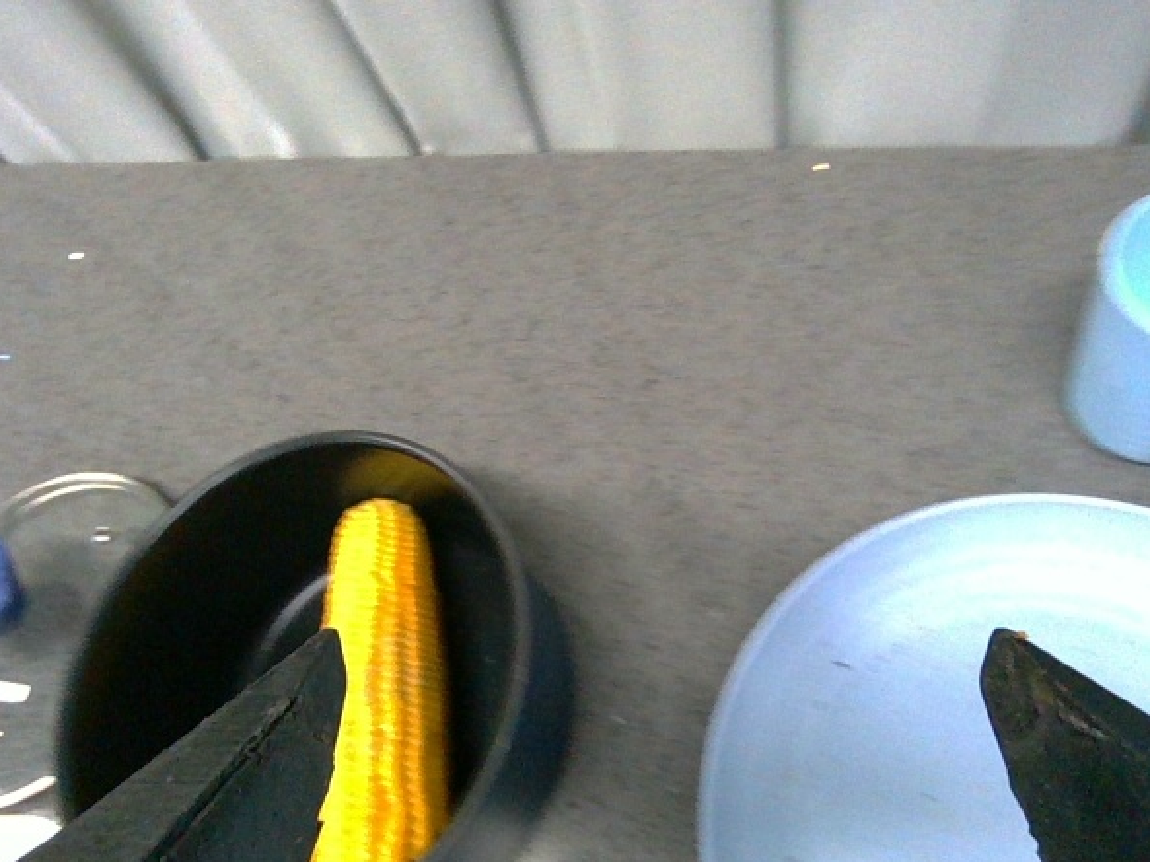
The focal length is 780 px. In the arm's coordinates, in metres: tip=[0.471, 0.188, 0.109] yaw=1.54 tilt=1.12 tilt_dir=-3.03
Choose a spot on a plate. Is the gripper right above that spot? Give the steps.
Plate: at (861, 808)
Spot straight below the gripper: (755, 850)
Error right in the picture ≈ 0.036 m
Error up in the picture ≈ 0.014 m
Picture right, in the arm's axes = (cos(yaw), sin(yaw)) = (cos(1.54), sin(1.54)) = (0.031, 1.000)
Picture up, in the arm's axes = (-sin(yaw), cos(yaw)) = (-1.000, 0.031)
Move = error right × picture right + error up × picture up = 0.036 × (0.031, 1.000) + 0.014 × (-1.000, 0.031) = (-0.013, 0.036) m
New position = tip + move = (0.471, 0.188) + (-0.013, 0.036) = (0.458, 0.224) m
Length of the move = √((-0.013)² + 0.036²) = 0.038 m
Lined up (within 0.02 m)? 0.038 ≥ 0.02, so no
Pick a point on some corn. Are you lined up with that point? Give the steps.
Corn: at (384, 806)
Spot straight below the gripper: (755, 850)
Error right in the picture ≈ -0.112 m
Error up in the picture ≈ 0.010 m
Picture right, in the arm's axes = (cos(yaw), sin(yaw)) = (cos(1.54), sin(1.54)) = (0.031, 1.000)
Picture up, in the arm's axes = (-sin(yaw), cos(yaw)) = (-1.000, 0.031)
Move = error right × picture right + error up × picture up = -0.112 × (0.031, 1.000) + 0.010 × (-1.000, 0.031) = (-0.013, -0.112) m
New position = tip + move = (0.471, 0.188) + (-0.013, -0.112) = (0.458, 0.076) m
Length of the move = √((-0.013)² + (-0.112)²) = 0.113 m
Lined up (within 0.02 m)? 0.113 ≥ 0.02, so no
